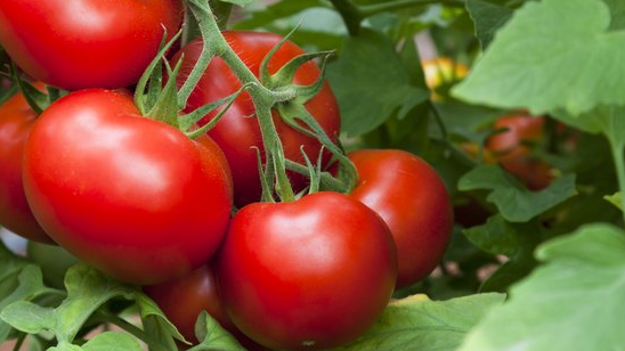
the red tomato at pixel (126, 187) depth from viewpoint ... 59.1 cm.
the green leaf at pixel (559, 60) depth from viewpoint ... 50.7 cm.
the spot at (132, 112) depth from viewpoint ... 61.7 cm.
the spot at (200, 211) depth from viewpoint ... 60.6 cm.
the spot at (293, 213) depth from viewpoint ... 61.6 cm.
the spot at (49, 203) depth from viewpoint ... 60.3 cm.
